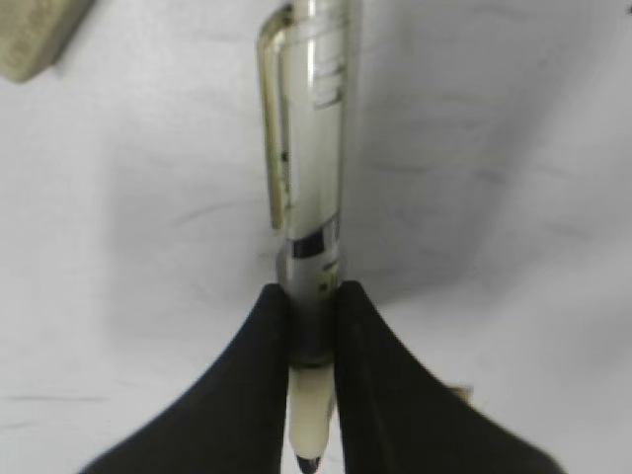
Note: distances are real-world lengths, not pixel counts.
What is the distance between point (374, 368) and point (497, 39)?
6.6cm

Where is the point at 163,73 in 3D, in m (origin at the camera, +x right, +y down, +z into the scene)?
(-0.031, -0.029, 0.098)

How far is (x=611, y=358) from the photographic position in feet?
0.48

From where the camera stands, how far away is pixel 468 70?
0.320 ft

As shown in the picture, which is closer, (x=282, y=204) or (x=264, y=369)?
(x=264, y=369)

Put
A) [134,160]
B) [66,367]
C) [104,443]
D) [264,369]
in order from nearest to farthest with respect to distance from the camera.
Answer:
[264,369]
[134,160]
[66,367]
[104,443]

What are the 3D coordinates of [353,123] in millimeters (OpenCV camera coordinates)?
(8, -20, 104)

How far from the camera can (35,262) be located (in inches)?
4.90

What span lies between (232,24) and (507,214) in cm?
7.6

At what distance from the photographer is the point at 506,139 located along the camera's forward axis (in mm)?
107

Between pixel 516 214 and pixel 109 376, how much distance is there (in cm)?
12.6

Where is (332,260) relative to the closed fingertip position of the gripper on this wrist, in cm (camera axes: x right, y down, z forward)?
(0.4, -1.6, -1.1)

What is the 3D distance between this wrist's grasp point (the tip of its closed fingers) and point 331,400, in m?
0.03

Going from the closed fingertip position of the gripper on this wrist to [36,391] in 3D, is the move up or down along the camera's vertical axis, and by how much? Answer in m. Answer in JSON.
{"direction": "down", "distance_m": 0.029}

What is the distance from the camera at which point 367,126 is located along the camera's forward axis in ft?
0.34

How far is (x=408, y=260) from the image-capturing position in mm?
126

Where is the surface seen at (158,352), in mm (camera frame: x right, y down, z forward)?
(-47, 39, 143)

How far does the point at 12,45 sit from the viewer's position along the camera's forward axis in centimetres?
9.4

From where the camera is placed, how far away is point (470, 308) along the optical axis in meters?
0.14

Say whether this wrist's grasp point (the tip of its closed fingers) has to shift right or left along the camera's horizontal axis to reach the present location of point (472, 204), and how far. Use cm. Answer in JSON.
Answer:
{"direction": "right", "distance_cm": 3.8}

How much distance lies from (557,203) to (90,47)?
0.11 meters

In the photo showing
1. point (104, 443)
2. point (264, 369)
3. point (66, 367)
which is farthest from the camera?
point (104, 443)

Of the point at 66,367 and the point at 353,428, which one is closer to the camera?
the point at 353,428

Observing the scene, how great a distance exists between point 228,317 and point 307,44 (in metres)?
0.08

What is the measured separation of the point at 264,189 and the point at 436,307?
0.06m

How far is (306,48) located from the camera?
8.7 cm

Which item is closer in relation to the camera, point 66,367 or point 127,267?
point 127,267
